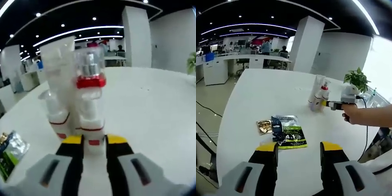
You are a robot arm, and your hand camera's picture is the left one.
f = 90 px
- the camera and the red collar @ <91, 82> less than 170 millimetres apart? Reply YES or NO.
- YES
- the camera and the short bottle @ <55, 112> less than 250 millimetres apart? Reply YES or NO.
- YES
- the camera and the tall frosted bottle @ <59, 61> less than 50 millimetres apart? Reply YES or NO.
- NO
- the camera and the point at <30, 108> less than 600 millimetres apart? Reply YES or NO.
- YES
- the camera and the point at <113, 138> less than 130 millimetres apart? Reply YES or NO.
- YES
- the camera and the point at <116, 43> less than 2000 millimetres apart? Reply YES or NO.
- NO
